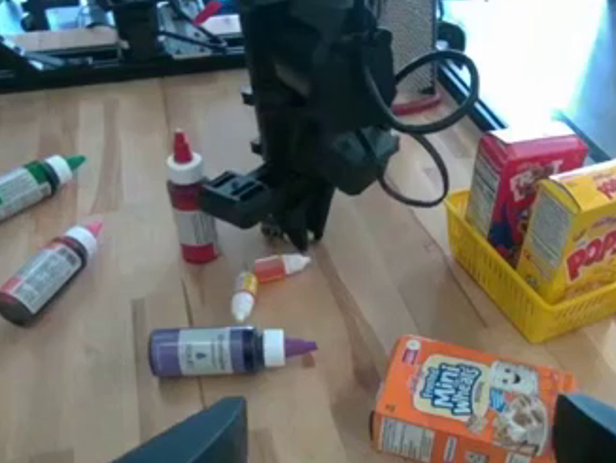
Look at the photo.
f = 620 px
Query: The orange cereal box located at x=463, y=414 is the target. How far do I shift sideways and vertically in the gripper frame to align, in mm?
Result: 57 mm right, then 137 mm down
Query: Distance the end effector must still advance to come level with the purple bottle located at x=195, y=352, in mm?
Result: 303 mm
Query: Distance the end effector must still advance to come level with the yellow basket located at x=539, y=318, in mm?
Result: 337 mm
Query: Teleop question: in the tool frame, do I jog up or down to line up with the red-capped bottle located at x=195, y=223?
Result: down
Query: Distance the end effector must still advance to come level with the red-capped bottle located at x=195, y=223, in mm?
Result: 413 mm
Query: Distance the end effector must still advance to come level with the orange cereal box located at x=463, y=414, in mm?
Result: 248 mm
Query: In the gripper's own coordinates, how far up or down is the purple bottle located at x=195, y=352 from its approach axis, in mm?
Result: 118 mm down
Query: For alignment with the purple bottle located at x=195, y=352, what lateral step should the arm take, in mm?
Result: 125 mm left
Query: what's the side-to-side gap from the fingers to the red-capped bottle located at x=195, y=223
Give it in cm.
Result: 14.6 cm left
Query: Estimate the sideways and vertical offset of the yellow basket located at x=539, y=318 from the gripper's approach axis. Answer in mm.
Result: 126 mm right, then 105 mm down
